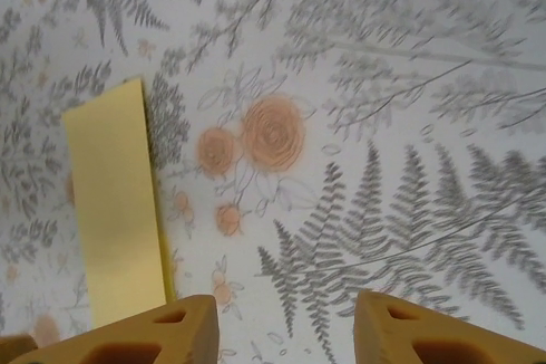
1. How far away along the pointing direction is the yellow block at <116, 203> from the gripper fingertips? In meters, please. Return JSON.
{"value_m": 0.193}
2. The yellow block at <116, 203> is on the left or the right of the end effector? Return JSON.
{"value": "left"}
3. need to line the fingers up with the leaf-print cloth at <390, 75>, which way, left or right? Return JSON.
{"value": "right"}
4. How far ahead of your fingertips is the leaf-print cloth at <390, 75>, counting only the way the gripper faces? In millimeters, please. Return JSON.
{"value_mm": 121}
